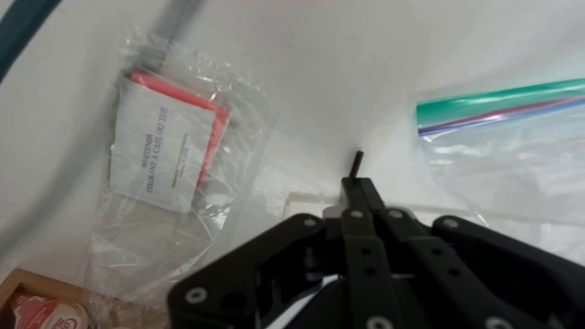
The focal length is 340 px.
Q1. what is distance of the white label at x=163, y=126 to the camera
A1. Approximately 15.4 cm

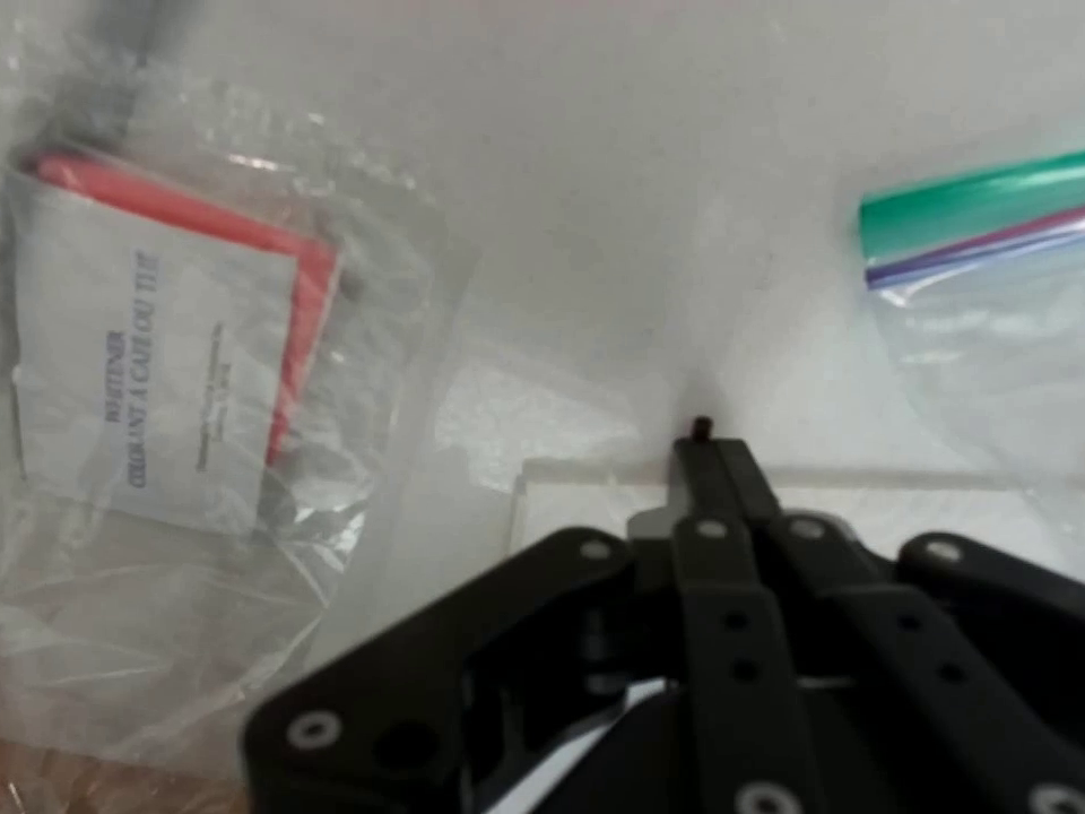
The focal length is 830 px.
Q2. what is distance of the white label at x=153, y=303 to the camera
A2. Approximately 13.4 cm

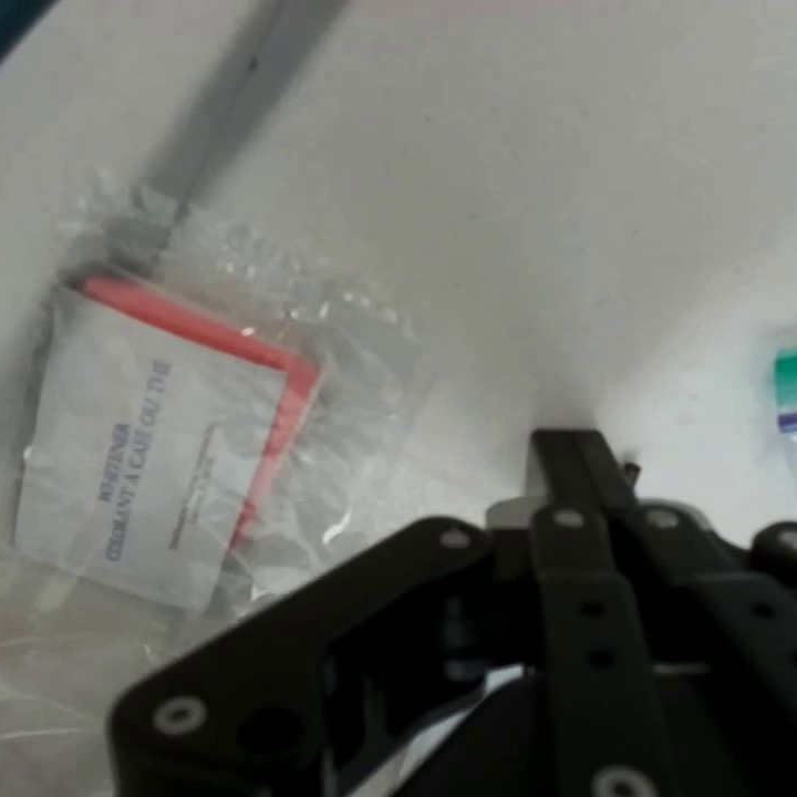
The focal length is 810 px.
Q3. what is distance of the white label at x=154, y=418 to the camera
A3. Approximately 15.3 cm

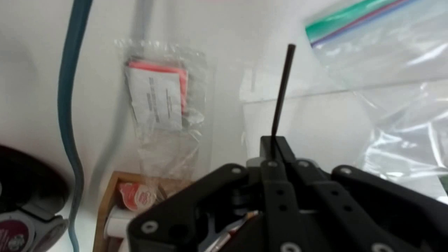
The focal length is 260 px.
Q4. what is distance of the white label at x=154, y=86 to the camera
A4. Approximately 20.2 cm

